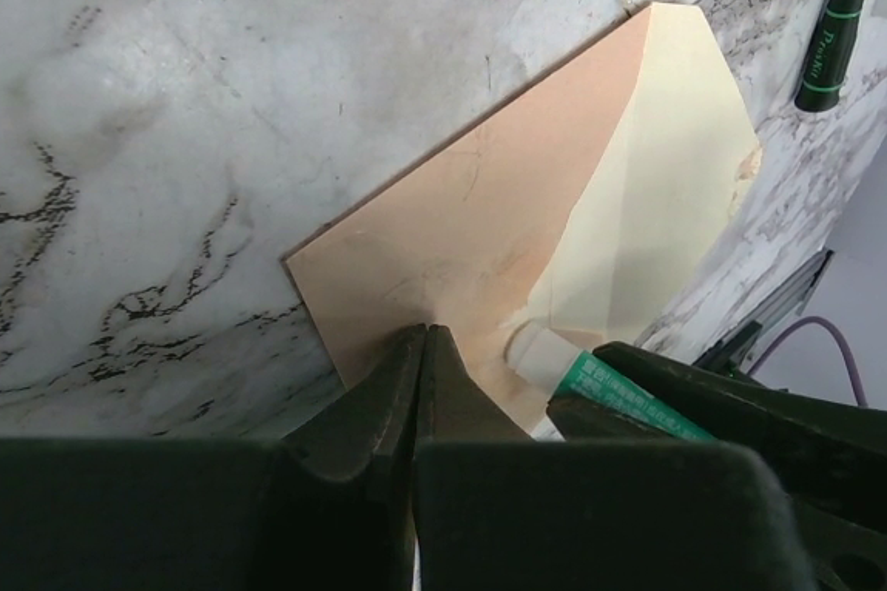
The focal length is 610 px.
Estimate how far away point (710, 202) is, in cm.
23.1
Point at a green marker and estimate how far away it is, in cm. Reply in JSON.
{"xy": [832, 45], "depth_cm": 25.9}
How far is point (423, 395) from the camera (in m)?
0.10
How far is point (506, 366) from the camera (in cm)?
19.5
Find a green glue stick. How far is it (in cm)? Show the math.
Position in the image: (540, 355)
Opposite edges: (513, 341), (671, 434)
Apparent size = √((671 - 513)² + (434 - 341)²) = 183 px
Actual size ≈ 5.2 cm
Distance = focal length · actual size / apparent size = 610 · 5.2 / 183 = 17.3 cm
